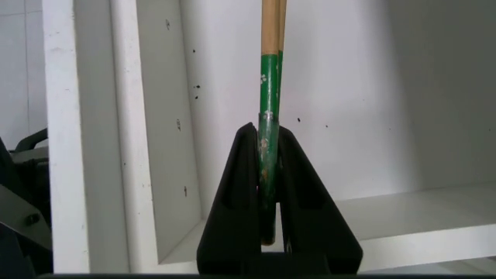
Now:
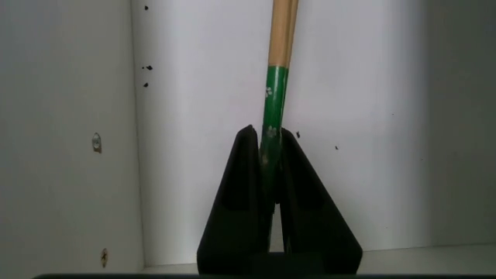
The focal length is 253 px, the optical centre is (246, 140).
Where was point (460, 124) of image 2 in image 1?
[429, 99]
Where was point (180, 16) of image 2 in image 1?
[215, 50]
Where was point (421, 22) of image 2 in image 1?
[386, 31]
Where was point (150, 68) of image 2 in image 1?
[198, 87]
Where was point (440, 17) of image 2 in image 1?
[399, 26]
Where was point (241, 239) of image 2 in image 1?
on the gripper
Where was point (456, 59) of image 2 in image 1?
[417, 53]
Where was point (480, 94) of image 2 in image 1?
[440, 76]
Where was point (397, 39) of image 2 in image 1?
[369, 45]
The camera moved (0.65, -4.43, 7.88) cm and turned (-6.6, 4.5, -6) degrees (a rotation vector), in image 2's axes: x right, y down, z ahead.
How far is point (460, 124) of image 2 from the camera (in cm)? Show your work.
Same point in image 1: (429, 99)
Lens distortion: small
With the camera's turn undone = (429, 99) rotated by (6.6, -4.5, 6) degrees = (408, 89)
Parallax in x = 408 - 460 = -52 px
Pixels from centre = 408 - 246 = 162 px
Depth = (focal length * move right - pixels from centre * move ahead) / parallax = (253 * 0.65 - 162 * 7.88) / (-52) = (164.45 - 1276.56) / (-52) = -1112.11 / (-52) = 21.4 cm
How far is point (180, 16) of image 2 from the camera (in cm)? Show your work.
Same point in image 1: (215, 50)
Lens distortion: small
With the camera's turn undone = (215, 50) rotated by (6.6, -4.5, 6) degrees = (204, 10)
Parallax in x = 204 - 180 = 24 px
Pixels from centre = 204 - 246 = -42 px
Depth = (focal length * move right - pixels from centre * move ahead) / parallax = (253 * 0.65 - (-42) * 7.88) / 24 = (164.45 - (-330.96)) / 24 = 495.41 / 24 = 20.6 cm
